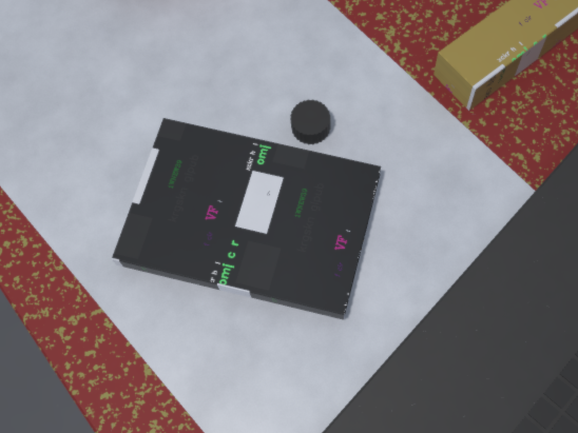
How much distance separates the camera from the cap seen at column 310, row 121? (in cm) Return JSON.
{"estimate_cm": 66.6}
At what distance from the camera does the book seen at column 250, row 217 appear? (in cm) Return JSON.
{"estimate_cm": 64.1}
What's the camera's distance to pixel column 508, row 339? (in cm) Return JSON.
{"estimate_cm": 59.7}
Pick the farther one: the box seen at column 532, row 24 or pixel column 1, row 359. Return JSON.
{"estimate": "pixel column 1, row 359"}
Is pixel column 456, row 360 nearer than 97 centimetres to the camera or not? Return JSON.
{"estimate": true}
What's the camera's distance to pixel column 516, row 33? (in cm) Return JSON.
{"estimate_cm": 66.4}
How far away from the viewer does pixel column 296, row 152 sit? (in cm) Return JSON.
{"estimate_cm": 65.9}
